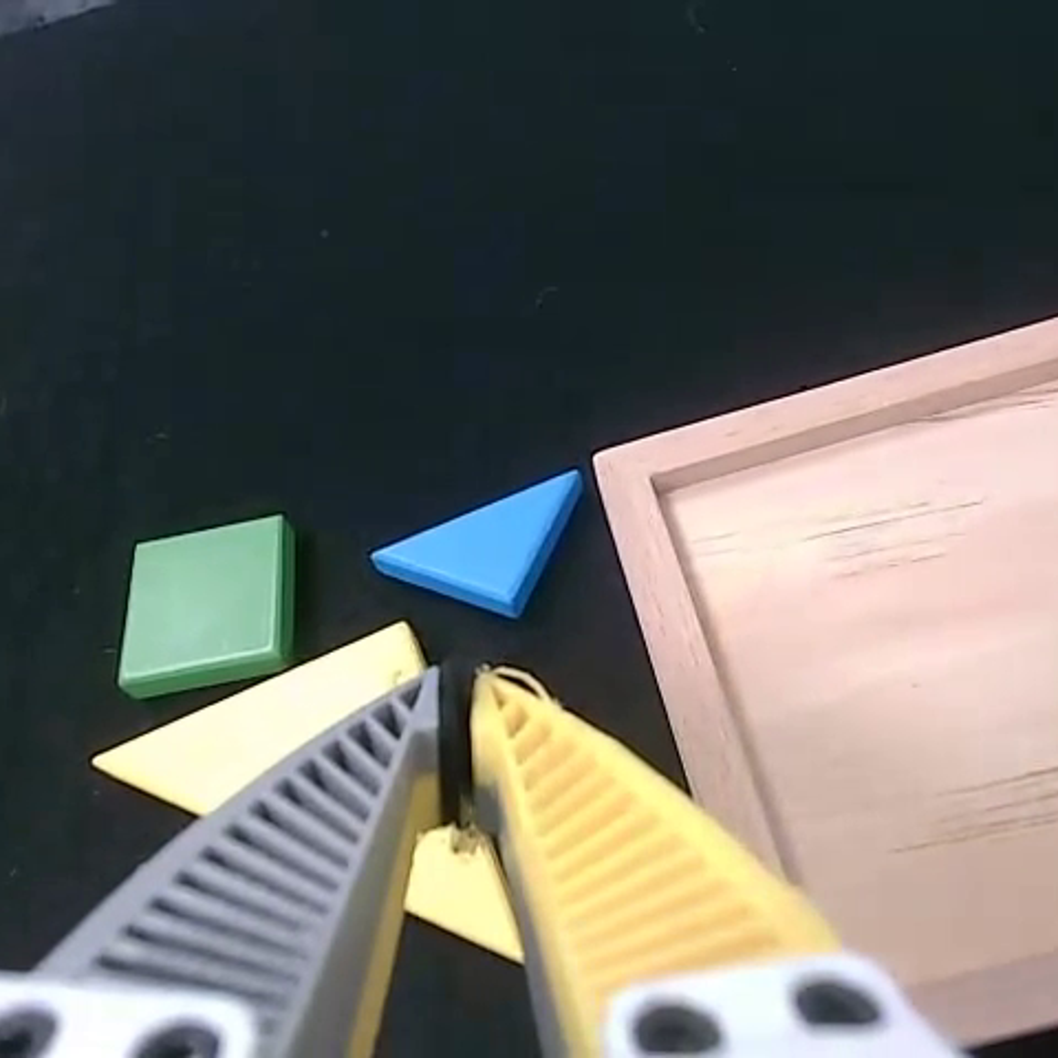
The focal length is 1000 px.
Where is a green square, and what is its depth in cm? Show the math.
Position in the image: (210, 602)
Edges: (124, 623), (293, 591)
Span in the image = √((293 − 124)² + (623 − 591)²) = 172 px
Actual span ≈ 3.5 cm
Distance from the camera = focal length × actual span / span in the image = 1000 × 3.5 / 172 = 20.3 cm
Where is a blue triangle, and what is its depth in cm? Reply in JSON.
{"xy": [492, 545], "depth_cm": 20.1}
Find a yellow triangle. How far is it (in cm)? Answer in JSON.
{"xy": [272, 724], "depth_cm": 18.7}
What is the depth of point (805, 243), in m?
0.234
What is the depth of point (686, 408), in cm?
21.7
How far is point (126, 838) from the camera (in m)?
0.191
